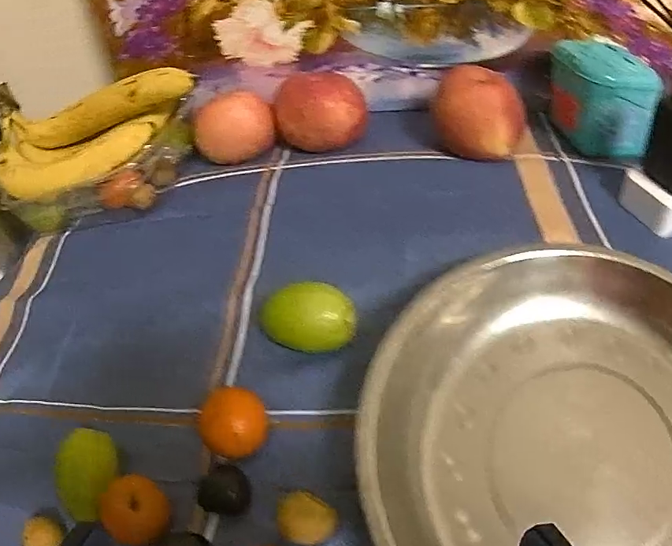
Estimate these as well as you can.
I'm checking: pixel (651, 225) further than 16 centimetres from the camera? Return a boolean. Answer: True
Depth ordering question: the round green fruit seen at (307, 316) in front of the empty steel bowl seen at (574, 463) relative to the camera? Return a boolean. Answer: False
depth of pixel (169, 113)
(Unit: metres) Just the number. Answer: 0.409
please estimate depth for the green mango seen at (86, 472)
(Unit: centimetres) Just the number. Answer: 20.7
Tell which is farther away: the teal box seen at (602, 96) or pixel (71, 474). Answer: teal box seen at (602, 96)
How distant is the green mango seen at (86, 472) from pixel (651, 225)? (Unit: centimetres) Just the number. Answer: 39.9
